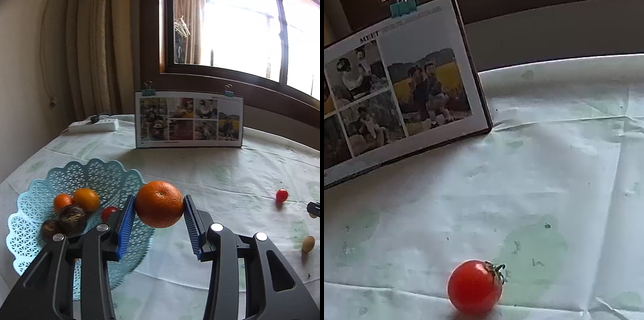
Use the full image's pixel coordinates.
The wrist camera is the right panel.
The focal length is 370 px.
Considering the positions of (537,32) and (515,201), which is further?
(537,32)

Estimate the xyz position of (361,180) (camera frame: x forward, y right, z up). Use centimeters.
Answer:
(37.0, -12.6, -1.6)

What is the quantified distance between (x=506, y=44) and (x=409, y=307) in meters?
0.602

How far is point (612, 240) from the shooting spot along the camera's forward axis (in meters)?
0.189

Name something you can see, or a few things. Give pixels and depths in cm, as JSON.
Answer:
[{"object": "red cherry tomato", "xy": [474, 287], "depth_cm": 17.1}]

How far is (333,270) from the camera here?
0.255 metres

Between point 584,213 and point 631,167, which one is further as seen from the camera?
point 631,167

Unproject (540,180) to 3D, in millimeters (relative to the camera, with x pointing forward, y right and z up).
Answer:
(258, 39, -14)

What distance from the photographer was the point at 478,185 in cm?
27.9

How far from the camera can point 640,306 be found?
148mm

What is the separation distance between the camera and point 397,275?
0.223 m

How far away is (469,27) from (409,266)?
1.967ft

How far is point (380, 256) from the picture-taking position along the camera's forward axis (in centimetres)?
24.7

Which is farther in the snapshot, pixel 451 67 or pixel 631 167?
pixel 451 67

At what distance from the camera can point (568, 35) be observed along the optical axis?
64.8 cm

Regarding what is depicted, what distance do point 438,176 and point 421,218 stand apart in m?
0.054

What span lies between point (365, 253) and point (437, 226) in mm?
59

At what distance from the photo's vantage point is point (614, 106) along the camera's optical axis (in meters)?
0.321
